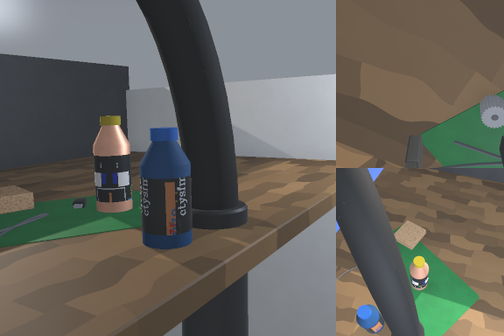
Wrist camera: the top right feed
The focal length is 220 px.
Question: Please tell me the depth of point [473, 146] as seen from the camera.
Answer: Roughly 222 millimeters

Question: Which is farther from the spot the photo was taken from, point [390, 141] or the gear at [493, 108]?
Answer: Point [390, 141]

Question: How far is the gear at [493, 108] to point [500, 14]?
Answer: Roughly 73 millimeters

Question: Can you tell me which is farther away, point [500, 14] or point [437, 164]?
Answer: Point [437, 164]

